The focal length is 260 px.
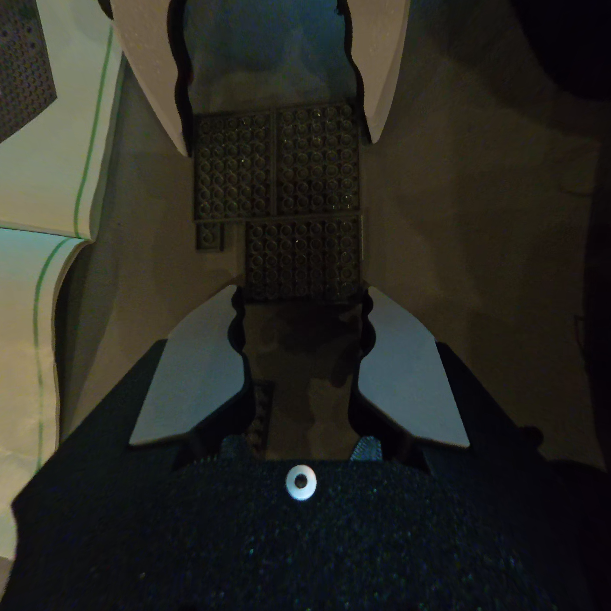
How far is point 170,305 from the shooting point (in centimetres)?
15.4

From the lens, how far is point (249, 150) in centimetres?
14.5

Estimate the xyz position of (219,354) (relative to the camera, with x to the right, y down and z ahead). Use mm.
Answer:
(-28, 16, 83)

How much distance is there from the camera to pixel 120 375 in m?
0.15

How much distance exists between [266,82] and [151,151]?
0.267 ft

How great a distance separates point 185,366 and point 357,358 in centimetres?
10.0

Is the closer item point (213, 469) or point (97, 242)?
point (213, 469)

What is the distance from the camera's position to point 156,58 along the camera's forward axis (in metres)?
0.11

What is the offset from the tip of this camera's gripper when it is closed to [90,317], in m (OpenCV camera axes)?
(-0.128, 0.016, 0.011)

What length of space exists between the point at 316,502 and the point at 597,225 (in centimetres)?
21.4

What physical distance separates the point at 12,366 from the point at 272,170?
18.1 cm

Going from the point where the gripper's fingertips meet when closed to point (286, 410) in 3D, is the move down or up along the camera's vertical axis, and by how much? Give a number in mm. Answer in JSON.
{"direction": "down", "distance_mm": 71}

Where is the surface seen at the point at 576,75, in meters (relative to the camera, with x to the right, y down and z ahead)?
(0.153, -0.130, 0.145)

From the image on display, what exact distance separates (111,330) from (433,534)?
7.04 inches

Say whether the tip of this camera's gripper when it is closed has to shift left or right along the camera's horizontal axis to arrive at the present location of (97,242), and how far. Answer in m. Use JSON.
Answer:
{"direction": "left", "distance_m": 0.125}

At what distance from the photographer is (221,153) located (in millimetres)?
146

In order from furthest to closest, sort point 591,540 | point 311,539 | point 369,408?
point 591,540 → point 369,408 → point 311,539

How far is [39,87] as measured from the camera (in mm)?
154

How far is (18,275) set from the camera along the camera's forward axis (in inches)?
5.33

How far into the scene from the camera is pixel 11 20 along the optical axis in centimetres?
15.6

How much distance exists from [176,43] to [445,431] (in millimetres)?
179

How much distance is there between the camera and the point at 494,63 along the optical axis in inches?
6.01

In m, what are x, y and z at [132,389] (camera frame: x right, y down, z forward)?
(-0.048, 0.023, 0.071)

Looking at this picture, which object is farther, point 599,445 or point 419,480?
point 599,445

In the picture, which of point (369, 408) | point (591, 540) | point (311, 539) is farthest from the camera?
point (591, 540)

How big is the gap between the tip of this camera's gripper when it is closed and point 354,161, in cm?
7.5

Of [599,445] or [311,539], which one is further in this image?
[599,445]
